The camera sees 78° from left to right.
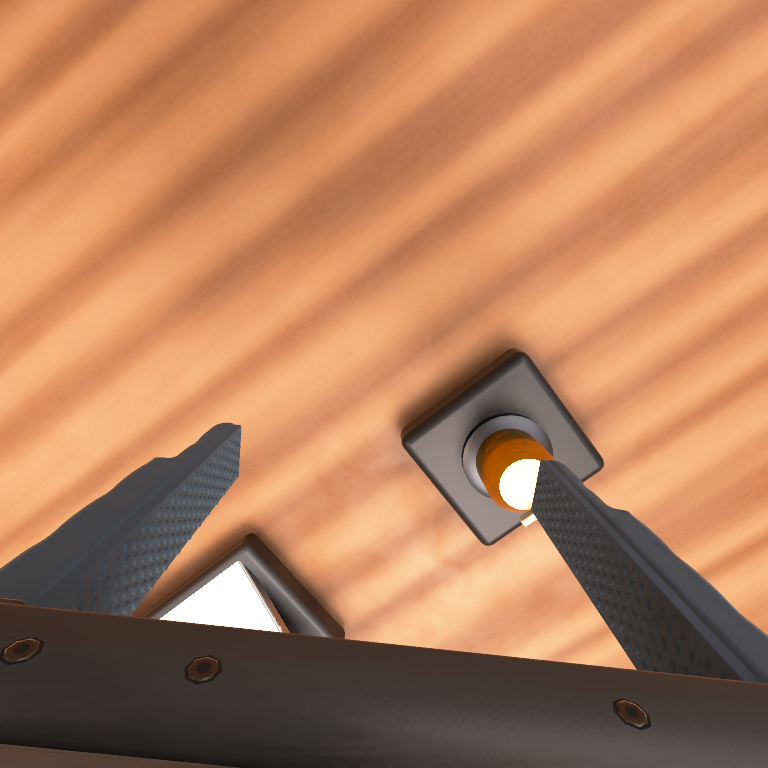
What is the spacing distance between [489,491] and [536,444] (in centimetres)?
3.4

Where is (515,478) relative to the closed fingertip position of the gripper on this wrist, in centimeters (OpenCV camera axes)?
(6.3, 1.1, 3.0)

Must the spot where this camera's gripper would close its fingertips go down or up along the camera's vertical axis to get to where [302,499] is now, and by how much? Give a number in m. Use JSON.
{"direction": "down", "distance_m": 0.039}

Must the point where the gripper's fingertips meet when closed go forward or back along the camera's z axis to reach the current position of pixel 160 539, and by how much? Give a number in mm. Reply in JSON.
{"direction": "back", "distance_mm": 76}

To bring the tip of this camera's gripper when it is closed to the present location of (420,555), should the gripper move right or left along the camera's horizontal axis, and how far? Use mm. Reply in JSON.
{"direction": "right", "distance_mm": 22}

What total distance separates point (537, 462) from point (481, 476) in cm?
3.3

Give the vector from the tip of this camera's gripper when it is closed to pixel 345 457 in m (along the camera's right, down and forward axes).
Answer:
(-0.027, 0.010, 0.096)

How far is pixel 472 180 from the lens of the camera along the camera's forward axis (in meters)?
0.267

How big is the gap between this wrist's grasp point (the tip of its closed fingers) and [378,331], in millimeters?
105

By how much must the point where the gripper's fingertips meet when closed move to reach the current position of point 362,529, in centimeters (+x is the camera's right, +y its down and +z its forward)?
(-1.6, 6.0, 10.7)

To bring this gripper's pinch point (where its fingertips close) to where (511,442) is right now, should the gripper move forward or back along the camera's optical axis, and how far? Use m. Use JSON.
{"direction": "forward", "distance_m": 0.038}

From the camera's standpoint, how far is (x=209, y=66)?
254mm

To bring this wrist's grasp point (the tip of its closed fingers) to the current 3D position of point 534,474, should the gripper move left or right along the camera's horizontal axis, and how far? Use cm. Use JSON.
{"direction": "right", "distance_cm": 7.3}

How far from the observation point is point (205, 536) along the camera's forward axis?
1.023 feet

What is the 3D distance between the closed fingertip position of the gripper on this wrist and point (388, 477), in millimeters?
102

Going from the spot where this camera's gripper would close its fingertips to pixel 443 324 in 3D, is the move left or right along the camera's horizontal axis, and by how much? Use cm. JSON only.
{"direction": "right", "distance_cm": 3.4}

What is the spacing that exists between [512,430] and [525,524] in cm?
5.1

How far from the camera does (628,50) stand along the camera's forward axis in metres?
0.254

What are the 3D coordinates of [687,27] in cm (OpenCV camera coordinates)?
(16.3, -19.1, 25.2)

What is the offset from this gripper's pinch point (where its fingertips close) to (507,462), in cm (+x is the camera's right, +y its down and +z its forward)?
(5.9, 0.3, 3.0)
